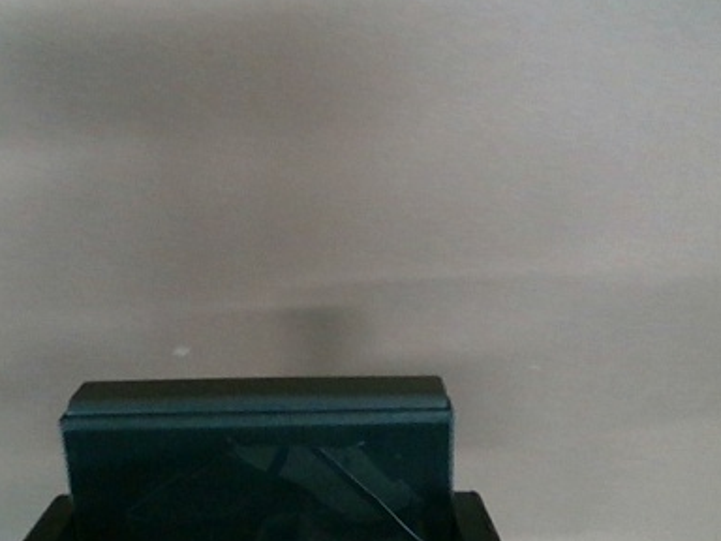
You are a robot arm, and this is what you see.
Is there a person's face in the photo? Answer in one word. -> No
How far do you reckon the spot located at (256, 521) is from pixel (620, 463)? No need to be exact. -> 12 centimetres
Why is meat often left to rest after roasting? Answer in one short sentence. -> Resting helps the meat keep its juices when it is cut.
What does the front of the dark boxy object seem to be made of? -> It seems to be made of shiny plastic or glass.
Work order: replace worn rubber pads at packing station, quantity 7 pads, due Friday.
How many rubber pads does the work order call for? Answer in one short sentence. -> The work order calls for 7 pads.
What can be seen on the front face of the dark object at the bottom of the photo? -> faint reflections and a thin pale line
